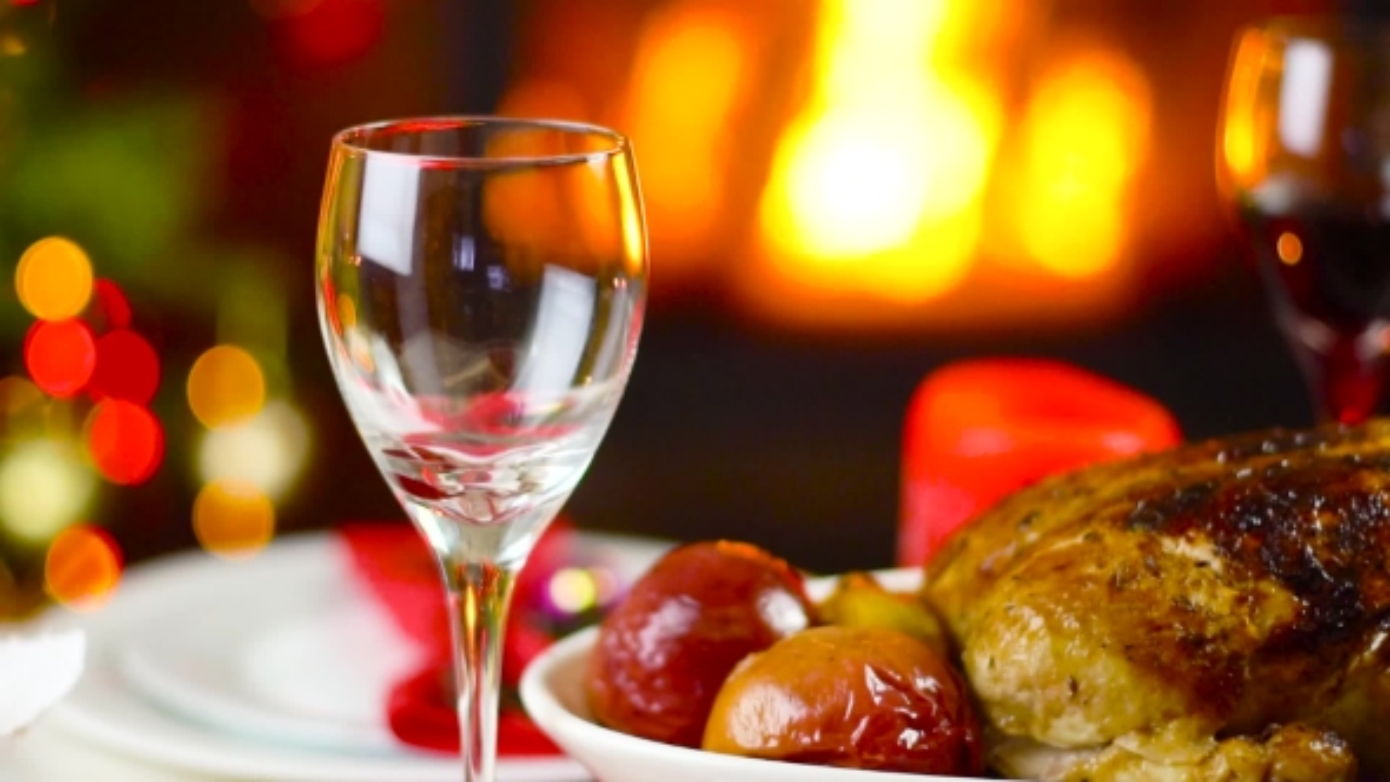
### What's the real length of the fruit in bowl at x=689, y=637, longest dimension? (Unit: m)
0.058 m

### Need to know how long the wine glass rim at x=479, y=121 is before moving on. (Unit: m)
0.065 m

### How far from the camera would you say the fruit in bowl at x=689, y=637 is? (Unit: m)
0.690 m

